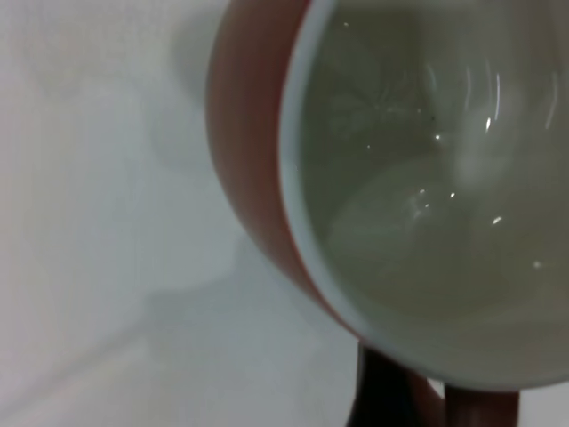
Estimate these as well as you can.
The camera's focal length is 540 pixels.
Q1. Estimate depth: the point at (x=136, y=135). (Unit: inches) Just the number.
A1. 6.0

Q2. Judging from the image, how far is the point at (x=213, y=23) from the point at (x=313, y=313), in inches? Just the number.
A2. 3.7

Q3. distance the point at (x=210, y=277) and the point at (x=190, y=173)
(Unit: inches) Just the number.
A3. 1.3

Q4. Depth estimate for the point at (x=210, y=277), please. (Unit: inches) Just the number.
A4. 6.6

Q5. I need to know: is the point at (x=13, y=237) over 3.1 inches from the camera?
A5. Yes

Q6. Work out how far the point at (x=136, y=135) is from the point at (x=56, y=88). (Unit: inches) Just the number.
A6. 0.9

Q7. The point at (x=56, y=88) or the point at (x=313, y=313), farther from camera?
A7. point at (x=313, y=313)

